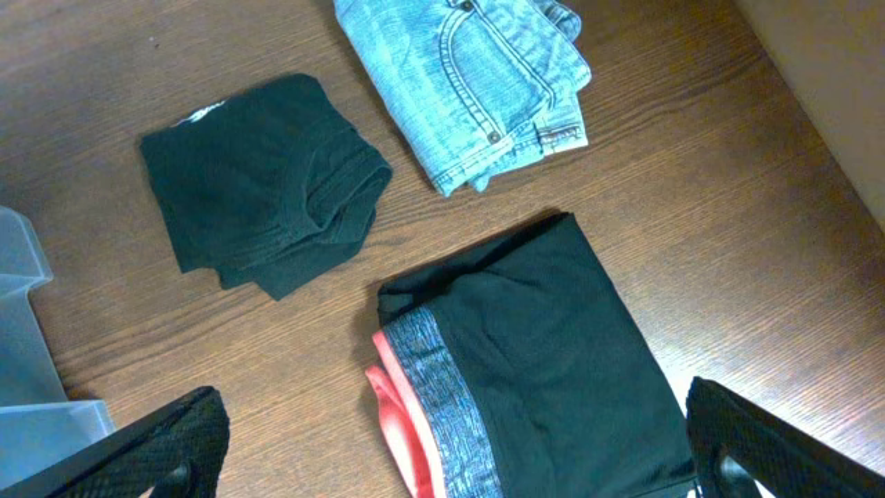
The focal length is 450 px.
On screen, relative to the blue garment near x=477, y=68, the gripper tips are lower.
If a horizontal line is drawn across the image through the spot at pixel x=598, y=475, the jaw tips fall above it.
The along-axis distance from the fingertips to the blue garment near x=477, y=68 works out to 0.31 metres.
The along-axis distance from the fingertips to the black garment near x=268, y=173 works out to 0.26 metres.
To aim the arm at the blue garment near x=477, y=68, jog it 0.03 metres right and 0.05 metres up.
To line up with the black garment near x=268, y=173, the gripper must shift left.
